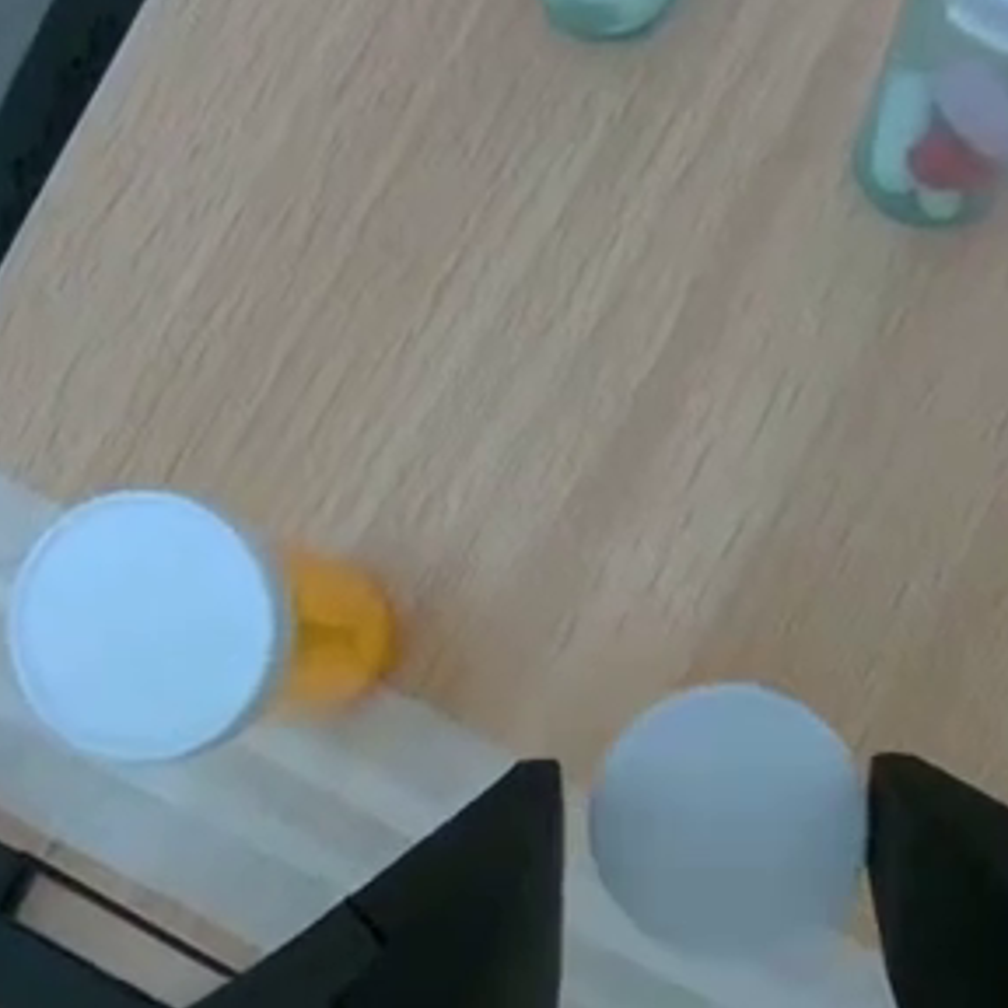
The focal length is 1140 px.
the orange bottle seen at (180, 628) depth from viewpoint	0.106 m
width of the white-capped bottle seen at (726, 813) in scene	0.024 m
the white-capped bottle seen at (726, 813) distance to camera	0.101 m
